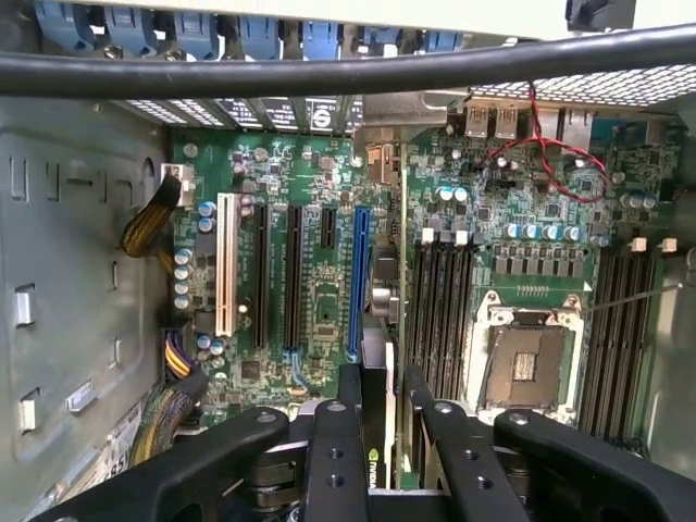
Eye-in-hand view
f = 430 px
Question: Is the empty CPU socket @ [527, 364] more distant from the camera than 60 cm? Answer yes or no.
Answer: No.

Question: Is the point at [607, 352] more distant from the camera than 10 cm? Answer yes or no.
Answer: Yes.

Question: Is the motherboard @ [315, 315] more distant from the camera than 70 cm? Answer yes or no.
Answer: No.

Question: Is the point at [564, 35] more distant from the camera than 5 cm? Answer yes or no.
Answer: Yes.

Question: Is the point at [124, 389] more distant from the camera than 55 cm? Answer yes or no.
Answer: No.

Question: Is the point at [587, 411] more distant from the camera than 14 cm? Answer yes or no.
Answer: Yes.

